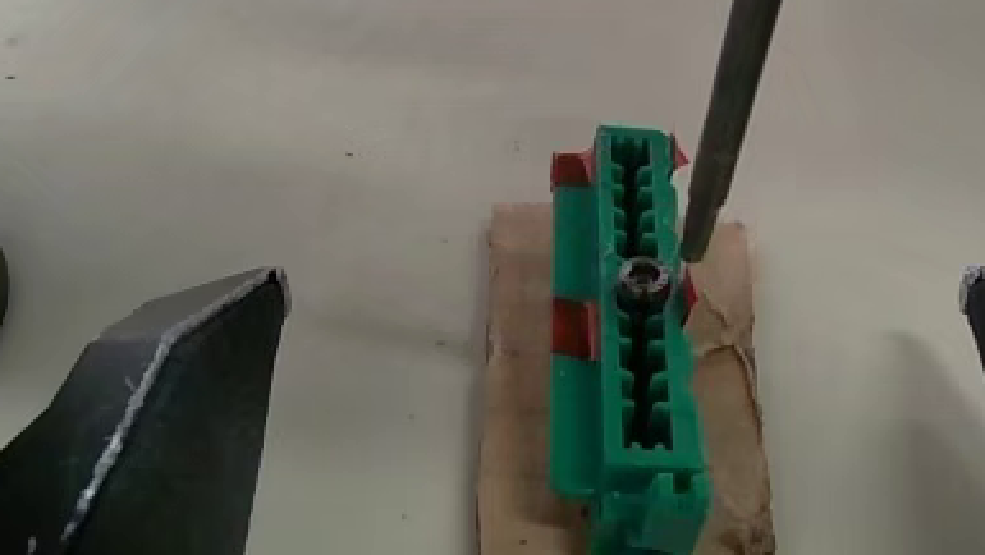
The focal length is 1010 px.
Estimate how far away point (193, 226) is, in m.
0.116
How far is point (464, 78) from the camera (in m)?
0.136
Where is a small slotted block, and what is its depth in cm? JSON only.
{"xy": [628, 441], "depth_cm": 8.6}
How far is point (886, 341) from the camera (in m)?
0.108
